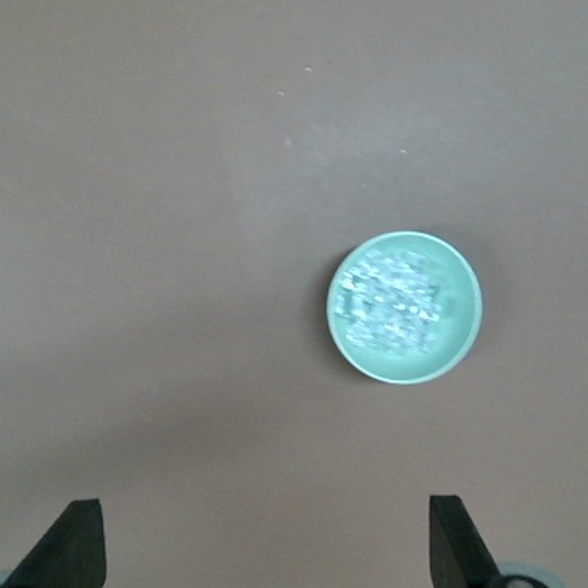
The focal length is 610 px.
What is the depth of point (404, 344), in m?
0.570
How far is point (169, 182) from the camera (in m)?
0.564
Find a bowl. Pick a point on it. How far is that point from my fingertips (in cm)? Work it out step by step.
Where the fingertips would meet: pixel (267, 512), depth ~ 16.4 cm
Bowl: pixel (405, 304), depth ~ 56.0 cm
Ahead = object depth - fingertip depth = 56.0 - 16.4 = 39.6 cm
Right of the fingertips ~ 10.2 cm
Down from the fingertips ~ -4.8 cm
Total distance = sqrt(ahead**2 + right**2 + down**2) = sqrt(39.6**2 + 10.2**2 + (-4.8)**2) = 41.2 cm
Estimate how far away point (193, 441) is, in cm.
58.8
